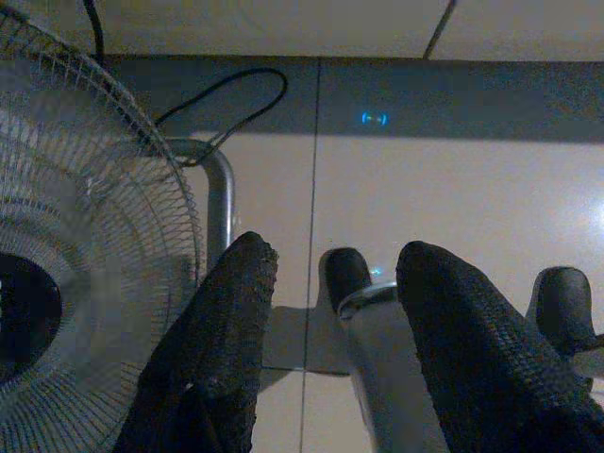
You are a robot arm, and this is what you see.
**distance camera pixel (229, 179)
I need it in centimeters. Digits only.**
60.3

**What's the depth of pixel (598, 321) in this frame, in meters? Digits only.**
0.574

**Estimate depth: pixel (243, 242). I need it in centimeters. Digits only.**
9.4

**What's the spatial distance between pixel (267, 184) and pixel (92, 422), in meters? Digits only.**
0.411

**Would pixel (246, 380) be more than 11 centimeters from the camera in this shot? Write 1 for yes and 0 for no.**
0

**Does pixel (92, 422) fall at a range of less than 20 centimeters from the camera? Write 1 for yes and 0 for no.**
0

